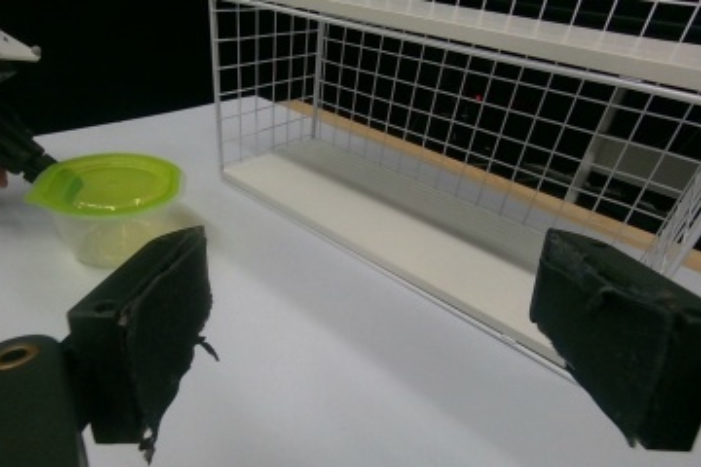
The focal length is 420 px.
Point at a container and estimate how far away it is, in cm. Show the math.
Pixel: (106, 193)
Edge pixels: (63, 239), (154, 157)
Apparent size = sqrt((154 - 63)**2 + (239 - 157)**2) = 122 px
True size ~ 9.5 cm
Depth = focal length * true size / apparent size = 420 * 9.5 / 122 = 32.7 cm
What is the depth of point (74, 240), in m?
0.322
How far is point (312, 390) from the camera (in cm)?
26.3
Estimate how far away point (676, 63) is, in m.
0.202
